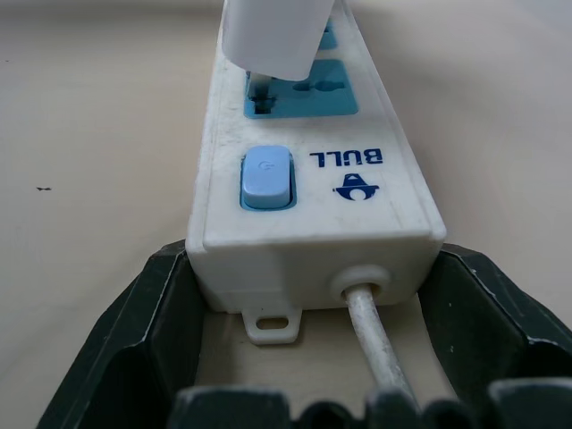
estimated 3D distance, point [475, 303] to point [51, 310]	103 millimeters
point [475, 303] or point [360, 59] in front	point [475, 303]
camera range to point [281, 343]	90 millimeters
